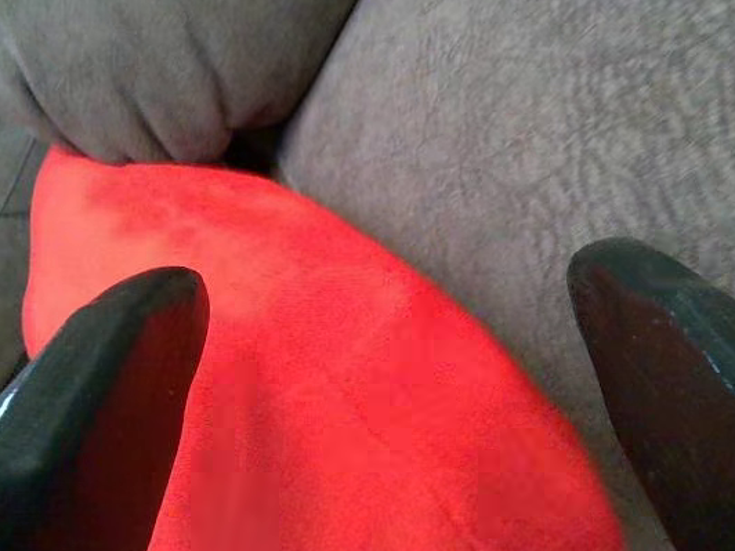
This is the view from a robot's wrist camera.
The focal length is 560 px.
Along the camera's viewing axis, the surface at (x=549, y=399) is 11.0 centimeters out.
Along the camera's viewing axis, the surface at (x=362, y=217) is 16.6 centimeters out.
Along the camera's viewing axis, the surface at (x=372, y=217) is 16.2 centimeters out.
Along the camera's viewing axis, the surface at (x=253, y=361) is 12.2 centimeters out.
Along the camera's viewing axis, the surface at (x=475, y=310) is 13.1 centimeters out.
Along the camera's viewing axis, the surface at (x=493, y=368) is 10.8 centimeters out.
